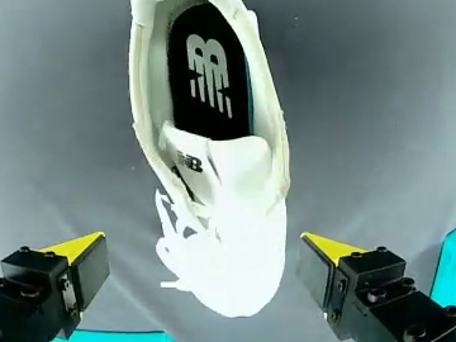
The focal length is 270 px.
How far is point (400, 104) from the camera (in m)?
0.208
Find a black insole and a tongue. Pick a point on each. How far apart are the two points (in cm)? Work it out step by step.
Black insole: pixel (210, 95), depth ≈ 18.0 cm
Tongue: pixel (219, 169), depth ≈ 12.7 cm
Difference across the image ≈ 4.3 cm
Depth difference = 18.0 - 12.7 = 5.3 cm
Total distance = √(difference across the image² + depth difference²) = √(4.3² + 5.3²) = 6.8 cm
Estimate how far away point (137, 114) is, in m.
0.142
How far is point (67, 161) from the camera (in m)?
0.244
